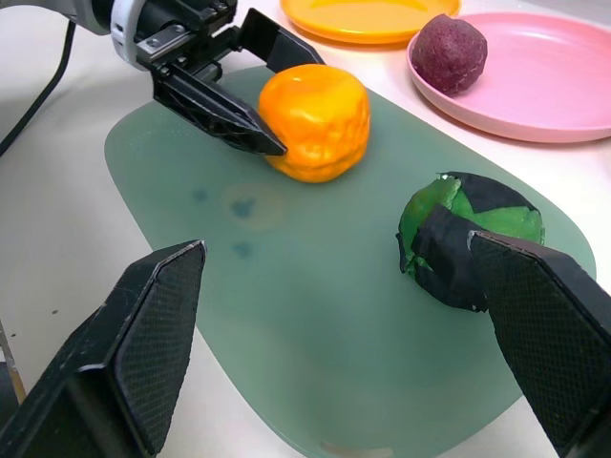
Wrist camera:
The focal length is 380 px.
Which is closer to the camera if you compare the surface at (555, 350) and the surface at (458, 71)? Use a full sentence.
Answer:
The nearer to the camera, of the surface at (555, 350) and the surface at (458, 71), is the surface at (555, 350).
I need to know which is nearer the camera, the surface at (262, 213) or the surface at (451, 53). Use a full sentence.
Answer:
Comparing the surface at (262, 213) and the surface at (451, 53), the smaller distance from the camera belongs to the surface at (262, 213).
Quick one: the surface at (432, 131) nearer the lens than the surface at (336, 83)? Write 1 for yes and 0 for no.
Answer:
0
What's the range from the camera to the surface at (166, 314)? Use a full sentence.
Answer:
The surface at (166, 314) has a depth from the camera of 7.2 centimeters.
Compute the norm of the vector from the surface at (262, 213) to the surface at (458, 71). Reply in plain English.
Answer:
Straight-line distance, the surface at (262, 213) to the surface at (458, 71): 19.4 centimeters.
